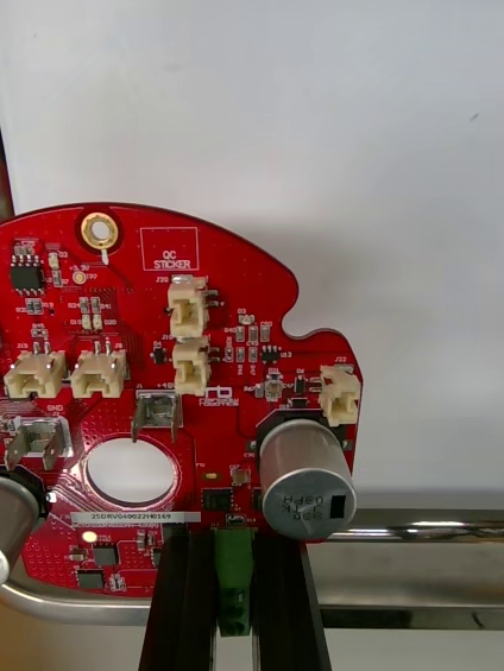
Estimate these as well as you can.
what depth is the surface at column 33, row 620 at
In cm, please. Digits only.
19.6

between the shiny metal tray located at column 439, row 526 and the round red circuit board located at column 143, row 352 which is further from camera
shiny metal tray

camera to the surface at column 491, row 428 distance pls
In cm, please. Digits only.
15.9

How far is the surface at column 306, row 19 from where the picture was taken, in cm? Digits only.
11.0

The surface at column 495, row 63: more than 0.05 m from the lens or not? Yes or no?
Yes.

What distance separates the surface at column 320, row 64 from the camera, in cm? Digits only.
11.4

